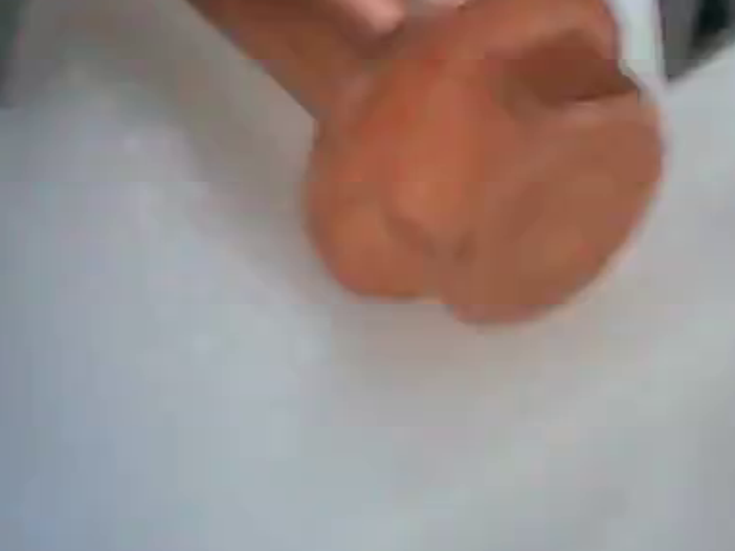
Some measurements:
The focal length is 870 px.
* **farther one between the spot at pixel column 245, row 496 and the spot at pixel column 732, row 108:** the spot at pixel column 245, row 496
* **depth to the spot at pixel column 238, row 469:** 16.5 centimeters
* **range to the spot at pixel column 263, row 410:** 15.5 centimeters
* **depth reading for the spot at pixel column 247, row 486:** 16.7 centimeters
